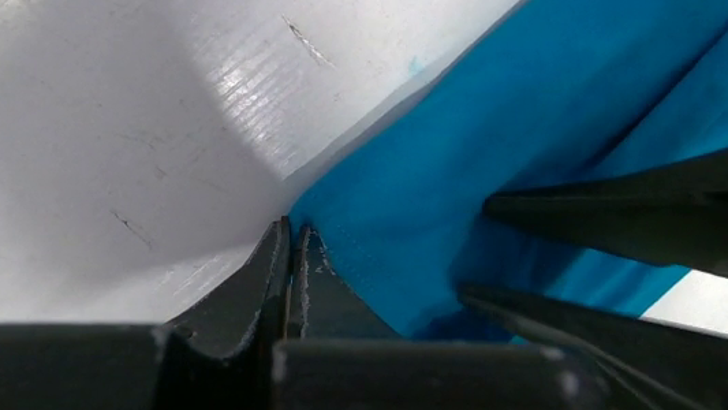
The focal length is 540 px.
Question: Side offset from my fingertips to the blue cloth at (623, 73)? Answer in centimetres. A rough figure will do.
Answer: Right by 10 cm.

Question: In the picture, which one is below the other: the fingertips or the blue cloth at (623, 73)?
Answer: The fingertips.

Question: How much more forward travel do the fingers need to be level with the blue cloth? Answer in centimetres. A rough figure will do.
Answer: 5 cm.

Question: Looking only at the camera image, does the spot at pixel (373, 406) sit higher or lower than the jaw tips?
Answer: Lower.

